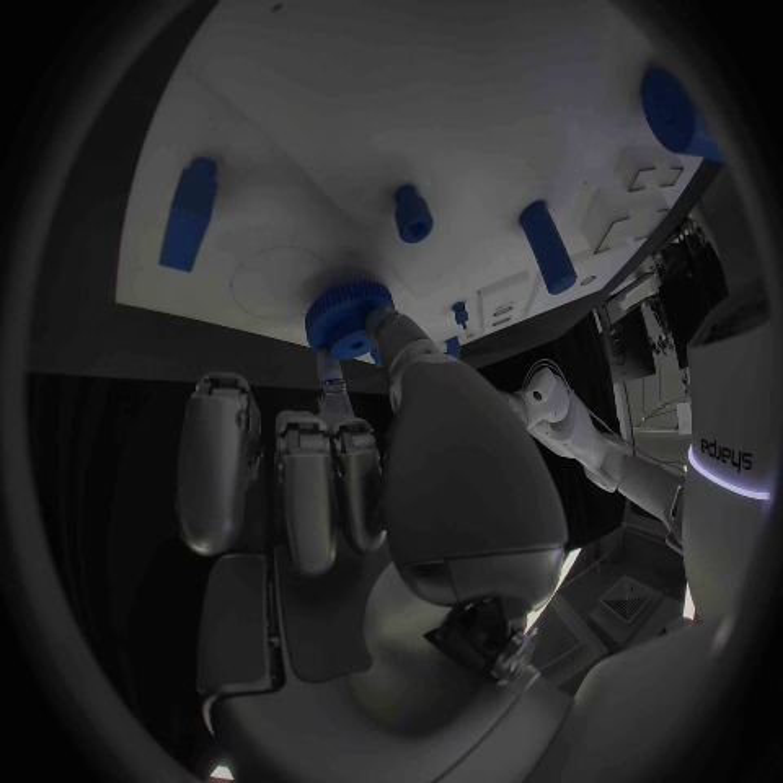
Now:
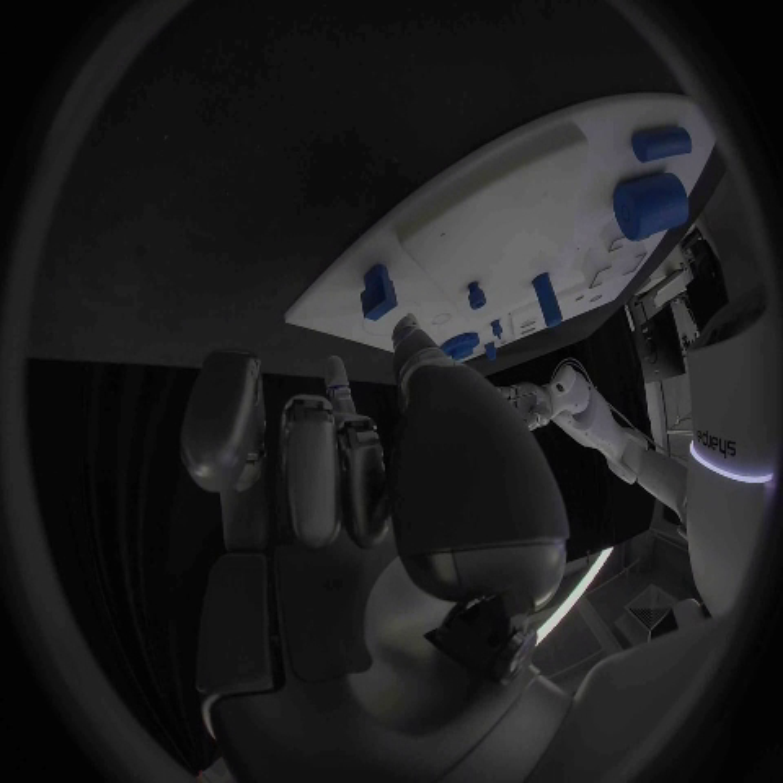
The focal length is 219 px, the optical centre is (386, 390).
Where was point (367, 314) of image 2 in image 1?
[168, 258]
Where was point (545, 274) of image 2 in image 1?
[544, 205]
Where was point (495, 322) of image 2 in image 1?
[458, 304]
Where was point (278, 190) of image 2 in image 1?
out of view
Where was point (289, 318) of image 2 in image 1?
[123, 298]
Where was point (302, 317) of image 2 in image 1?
[137, 293]
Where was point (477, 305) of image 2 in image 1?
[416, 236]
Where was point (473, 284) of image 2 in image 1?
[408, 193]
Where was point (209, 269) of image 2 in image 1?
out of view
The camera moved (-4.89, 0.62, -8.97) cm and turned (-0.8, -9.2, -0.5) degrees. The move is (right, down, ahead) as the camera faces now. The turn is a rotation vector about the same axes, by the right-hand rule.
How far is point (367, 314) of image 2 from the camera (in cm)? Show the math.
Match in image 1: (168, 258)
Lens distortion: too large to triangulate
Depth ≈ 14.3 cm
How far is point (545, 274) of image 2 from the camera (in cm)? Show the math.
Match in image 1: (544, 205)
Lens distortion: too large to triangulate
Depth ≈ 15.4 cm
